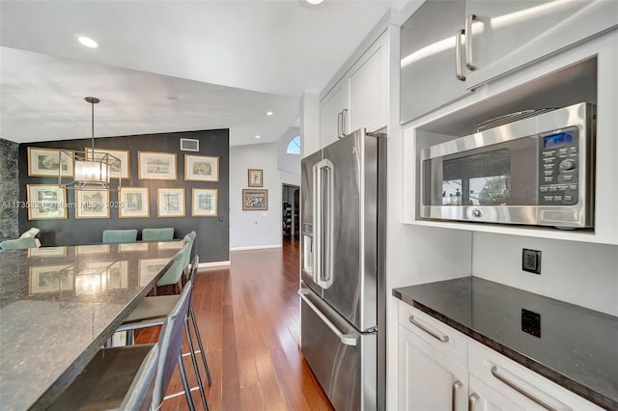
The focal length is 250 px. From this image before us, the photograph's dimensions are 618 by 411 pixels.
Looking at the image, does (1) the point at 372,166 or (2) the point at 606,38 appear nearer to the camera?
(2) the point at 606,38

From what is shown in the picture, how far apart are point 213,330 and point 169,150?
4107 mm

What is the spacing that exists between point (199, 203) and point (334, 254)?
474cm

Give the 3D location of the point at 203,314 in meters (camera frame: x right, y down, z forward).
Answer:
(-1.34, 1.37, 3.17)

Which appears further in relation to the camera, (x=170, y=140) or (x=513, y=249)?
(x=170, y=140)

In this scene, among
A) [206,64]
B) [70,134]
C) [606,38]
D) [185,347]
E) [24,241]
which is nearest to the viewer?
[606,38]

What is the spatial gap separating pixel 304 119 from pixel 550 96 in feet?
5.53

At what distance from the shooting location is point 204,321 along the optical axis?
9.68ft

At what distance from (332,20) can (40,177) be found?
6509 mm

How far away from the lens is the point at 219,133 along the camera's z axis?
5.67 meters

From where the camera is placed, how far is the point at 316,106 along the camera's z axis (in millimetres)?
2305

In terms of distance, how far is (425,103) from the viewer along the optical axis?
1.20 meters

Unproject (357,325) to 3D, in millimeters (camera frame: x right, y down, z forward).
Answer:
(266, 655, 1363)

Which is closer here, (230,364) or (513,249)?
(513,249)

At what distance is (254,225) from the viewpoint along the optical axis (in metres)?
7.83

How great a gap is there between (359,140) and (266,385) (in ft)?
6.24

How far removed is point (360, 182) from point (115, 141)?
225 inches

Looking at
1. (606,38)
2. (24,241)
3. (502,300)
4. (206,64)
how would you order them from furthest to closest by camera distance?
(24,241) → (206,64) → (502,300) → (606,38)

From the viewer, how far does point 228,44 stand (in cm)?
164

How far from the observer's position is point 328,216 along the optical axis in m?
1.64

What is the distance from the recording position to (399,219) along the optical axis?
138 centimetres

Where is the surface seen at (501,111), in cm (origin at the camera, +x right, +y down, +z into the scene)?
(87, -42, 113)

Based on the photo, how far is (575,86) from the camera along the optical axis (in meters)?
0.89
